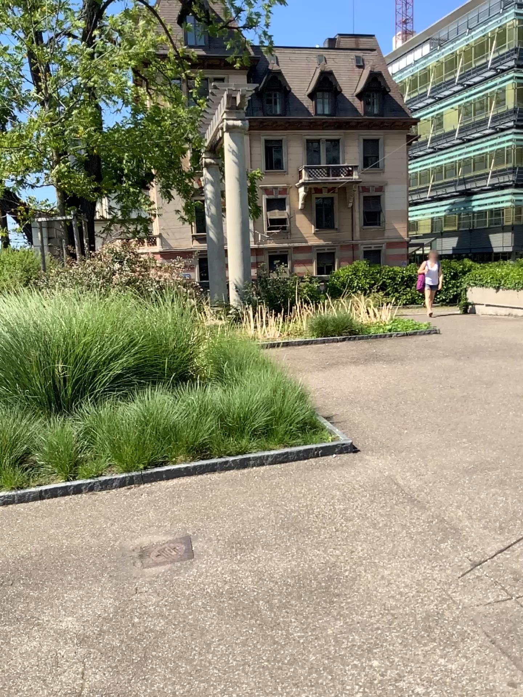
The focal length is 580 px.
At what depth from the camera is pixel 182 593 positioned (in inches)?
103

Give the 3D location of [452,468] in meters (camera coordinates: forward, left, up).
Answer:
(3.80, -1.26, -0.84)

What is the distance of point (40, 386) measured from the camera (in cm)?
465

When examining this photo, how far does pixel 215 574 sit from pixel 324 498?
981 millimetres

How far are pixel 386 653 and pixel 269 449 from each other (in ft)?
7.33

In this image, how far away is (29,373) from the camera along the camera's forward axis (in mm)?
4492

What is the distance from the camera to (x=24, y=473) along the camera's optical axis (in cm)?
405

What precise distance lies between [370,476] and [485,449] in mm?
903

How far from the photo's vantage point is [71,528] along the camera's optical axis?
3.35 meters

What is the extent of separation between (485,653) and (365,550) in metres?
0.85

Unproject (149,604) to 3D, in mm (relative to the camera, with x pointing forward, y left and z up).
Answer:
(2541, 486, -1160)

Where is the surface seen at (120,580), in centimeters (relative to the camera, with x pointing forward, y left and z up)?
(277, 67, -115)

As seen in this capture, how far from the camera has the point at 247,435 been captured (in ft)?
14.7

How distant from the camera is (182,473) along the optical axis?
13.4ft

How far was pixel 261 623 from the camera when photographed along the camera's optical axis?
2344mm

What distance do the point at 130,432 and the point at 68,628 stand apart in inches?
72.4

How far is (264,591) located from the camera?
2576 mm

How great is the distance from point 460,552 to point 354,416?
227 centimetres
